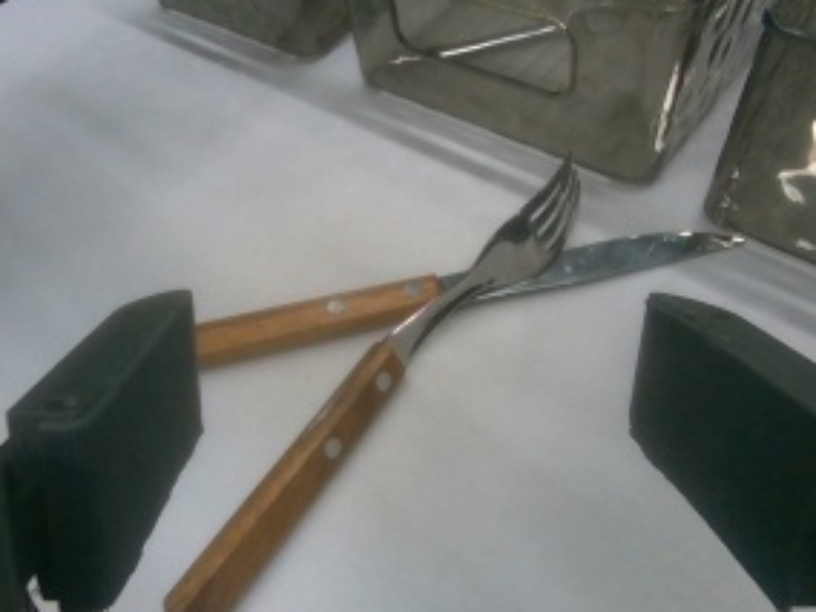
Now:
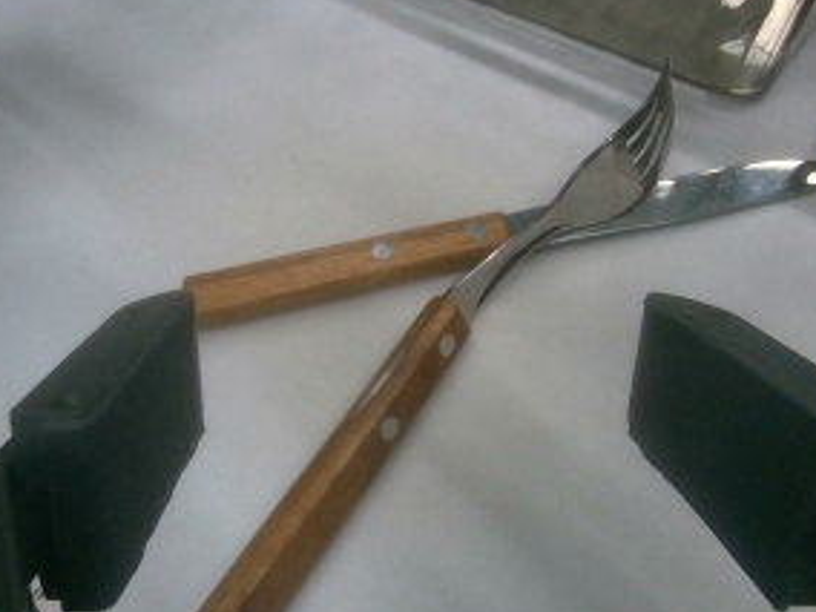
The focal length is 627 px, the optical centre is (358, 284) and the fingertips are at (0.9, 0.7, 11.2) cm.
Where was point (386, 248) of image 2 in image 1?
[339, 304]
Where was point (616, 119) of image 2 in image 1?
[527, 197]
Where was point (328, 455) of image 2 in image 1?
[281, 468]
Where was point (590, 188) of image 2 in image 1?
[504, 254]
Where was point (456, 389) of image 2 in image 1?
[393, 419]
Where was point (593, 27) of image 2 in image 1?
[517, 127]
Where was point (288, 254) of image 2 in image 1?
[259, 309]
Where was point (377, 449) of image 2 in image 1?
[322, 465]
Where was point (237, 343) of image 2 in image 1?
[214, 384]
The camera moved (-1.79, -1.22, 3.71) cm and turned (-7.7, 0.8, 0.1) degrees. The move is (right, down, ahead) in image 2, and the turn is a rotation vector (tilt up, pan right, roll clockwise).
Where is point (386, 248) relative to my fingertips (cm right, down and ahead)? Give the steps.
In image 1: (339, 304)
Lens distortion: small
Without the rotation = (339, 304) rotated by (7.7, -0.8, -0.1) degrees = (330, 220)
Disparity in x = 330 - 386 = -56 px
Pixels from centre = 330 - 358 = -28 px
Depth = (focal length * move right - pixels from centre * move ahead) / disparity = (627 * (-1.79) - (-28) * 3.71) / (-56) = (-1122.33 - (-103.88)) / (-56) = -1018.45 / (-56) = 18.2 cm
Right of the camera = (x - centre x) * depth / focal length = (386 - 358) * 18.2 / 627 = 0.8 cm
Down from the camera = (y - centre y) * depth / focal length = (248 - 284) * 18.2 / 627 = -1.0 cm
Offset = (right, down, depth) - fingertips = (0.8, -1.0, 18.2) - (0.9, 0.7, 11.2) = (-0.1, -1.7, 7.0) cm
Between the fingers? no
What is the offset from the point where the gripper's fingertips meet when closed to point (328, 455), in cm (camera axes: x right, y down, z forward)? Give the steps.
In image 1: (281, 468)
Lens distortion: small
Without the rotation = (281, 468) rotated by (7.7, -0.8, -0.1) degrees = (275, 380)
Disparity in y = 380 - 455 = -75 px
Pixels from centre = 380 - 284 = 96 px
Depth = (focal length * move down - pixels from centre * move ahead) / disparity = (627 * (-1.22) - 96 * 3.71) / (-75) = (-764.94 - 356.16) / (-75) = -1121.1 / (-75) = 14.9 cm
Right of the camera = (x - centre x) * depth / focal length = (328 - 358) * 14.9 / 627 = -0.7 cm
Down from the camera = (y - centre y) * depth / focal length = (455 - 284) * 14.9 / 627 = 4.1 cm
Offset = (right, down, depth) - fingertips = (-0.7, 4.1, 14.9) - (0.9, 0.7, 11.2) = (-1.6, 3.4, 3.7) cm
Between the fingers? no
